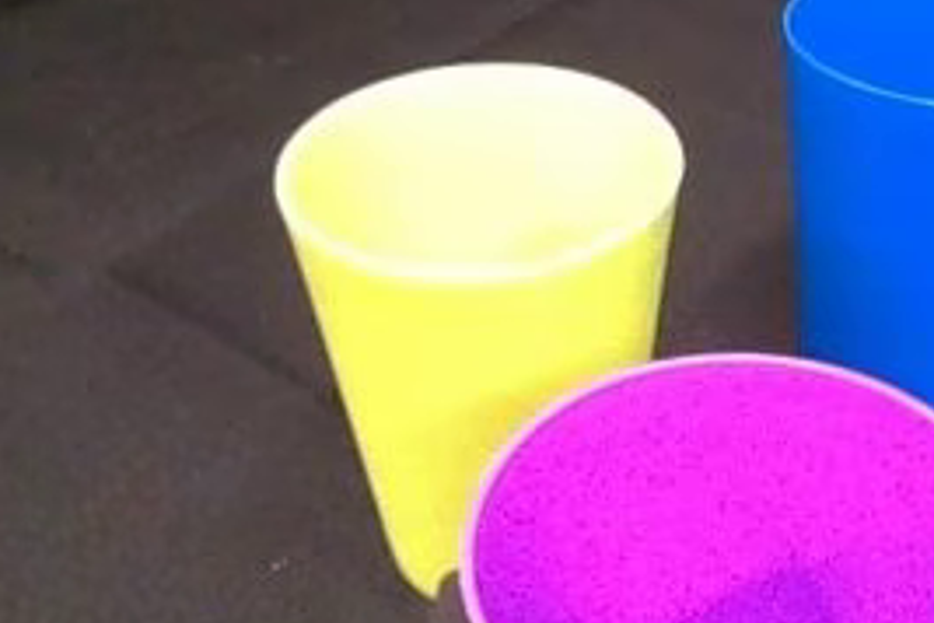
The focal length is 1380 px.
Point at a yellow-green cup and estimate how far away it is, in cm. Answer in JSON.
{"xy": [480, 215], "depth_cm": 25.1}
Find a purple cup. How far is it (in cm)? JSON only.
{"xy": [753, 582], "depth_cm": 18.7}
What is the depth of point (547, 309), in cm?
19.8
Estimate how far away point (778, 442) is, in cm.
17.9
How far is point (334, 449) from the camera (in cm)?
27.9
